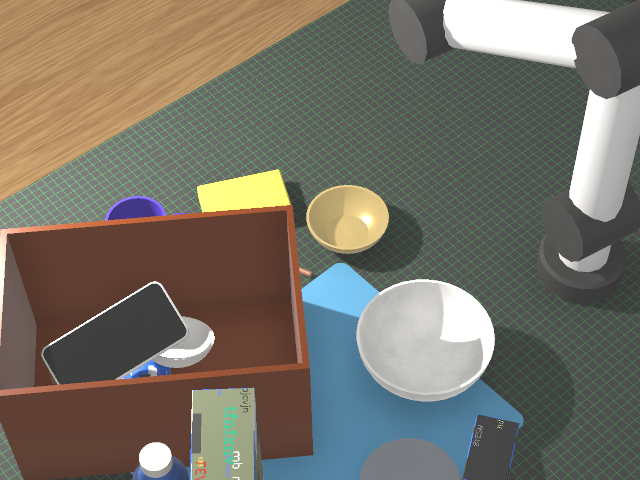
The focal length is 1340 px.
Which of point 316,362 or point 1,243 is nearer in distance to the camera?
point 1,243

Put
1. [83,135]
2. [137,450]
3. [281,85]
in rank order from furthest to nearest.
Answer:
1. [83,135]
2. [281,85]
3. [137,450]

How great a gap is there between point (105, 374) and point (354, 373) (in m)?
0.274

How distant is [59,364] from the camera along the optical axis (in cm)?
136.6

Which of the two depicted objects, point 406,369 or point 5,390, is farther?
point 406,369

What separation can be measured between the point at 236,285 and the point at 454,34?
363 millimetres

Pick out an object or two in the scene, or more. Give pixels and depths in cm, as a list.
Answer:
- bowl (425, 339): 148.3 cm

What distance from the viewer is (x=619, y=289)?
1.526m

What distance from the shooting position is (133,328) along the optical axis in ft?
4.504

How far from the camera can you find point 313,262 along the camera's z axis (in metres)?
1.556

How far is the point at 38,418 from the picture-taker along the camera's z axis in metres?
1.292

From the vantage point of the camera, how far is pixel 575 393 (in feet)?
4.737

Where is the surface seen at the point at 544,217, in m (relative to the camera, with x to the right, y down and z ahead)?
(0.247, -0.025, 1.475)

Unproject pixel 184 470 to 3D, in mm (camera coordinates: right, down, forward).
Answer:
(-128, 219, 1272)

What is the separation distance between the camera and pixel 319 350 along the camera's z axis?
58.30 inches

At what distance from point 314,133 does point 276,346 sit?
0.322m

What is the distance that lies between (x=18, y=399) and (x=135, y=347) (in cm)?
14.9

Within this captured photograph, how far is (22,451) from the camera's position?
133.8cm
